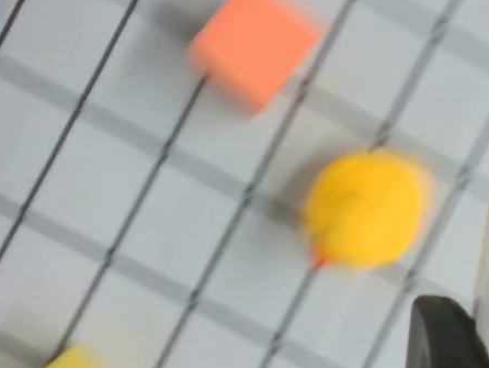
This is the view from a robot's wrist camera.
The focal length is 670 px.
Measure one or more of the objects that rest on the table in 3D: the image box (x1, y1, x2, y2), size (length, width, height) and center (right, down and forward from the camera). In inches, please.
- yellow rubber duck: [304, 150, 430, 269], [2.3, 1.8, 1.4], [2.0, 0.4, 10.8] in

